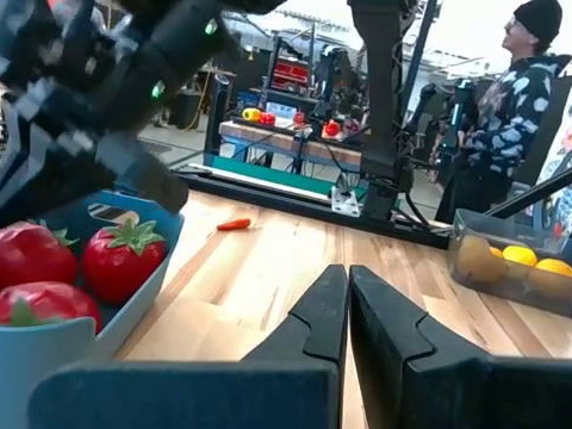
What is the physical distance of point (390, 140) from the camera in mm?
593

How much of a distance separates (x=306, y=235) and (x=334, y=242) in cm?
4.4

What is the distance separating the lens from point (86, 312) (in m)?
0.243

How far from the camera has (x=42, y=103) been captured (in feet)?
0.801

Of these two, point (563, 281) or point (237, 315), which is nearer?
point (237, 315)

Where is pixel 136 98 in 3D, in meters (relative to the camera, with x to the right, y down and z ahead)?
(-0.095, -0.074, 0.255)

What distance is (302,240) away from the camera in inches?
22.76

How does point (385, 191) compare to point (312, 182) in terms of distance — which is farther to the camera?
point (312, 182)

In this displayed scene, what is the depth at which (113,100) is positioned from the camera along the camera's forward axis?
0.813ft

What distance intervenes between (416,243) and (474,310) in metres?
0.218

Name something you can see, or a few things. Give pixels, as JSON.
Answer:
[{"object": "person", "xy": [515, 84]}]

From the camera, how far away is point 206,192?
0.706 metres

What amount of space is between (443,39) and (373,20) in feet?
13.133

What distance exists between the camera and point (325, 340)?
0.204 ft

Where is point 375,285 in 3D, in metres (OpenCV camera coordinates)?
(0.021, 0.016, 0.087)

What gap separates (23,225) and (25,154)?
74 mm

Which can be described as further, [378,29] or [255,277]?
[378,29]

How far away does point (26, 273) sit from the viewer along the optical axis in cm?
28.2
